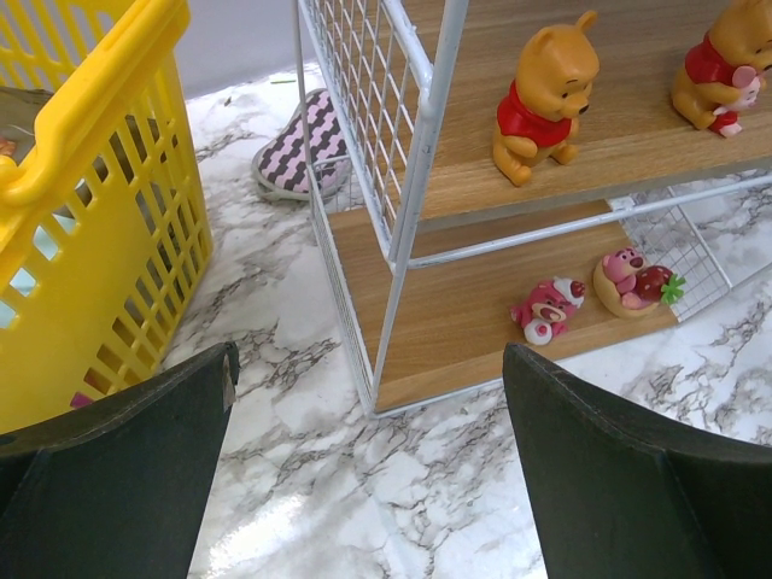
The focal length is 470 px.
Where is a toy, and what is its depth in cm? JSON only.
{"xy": [559, 65], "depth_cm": 14.1}
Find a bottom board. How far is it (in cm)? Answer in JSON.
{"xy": [454, 328], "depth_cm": 40.8}
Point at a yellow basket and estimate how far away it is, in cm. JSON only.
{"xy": [105, 238], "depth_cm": 24.7}
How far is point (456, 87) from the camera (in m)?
0.20
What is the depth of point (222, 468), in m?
0.35
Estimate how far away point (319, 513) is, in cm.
34.8
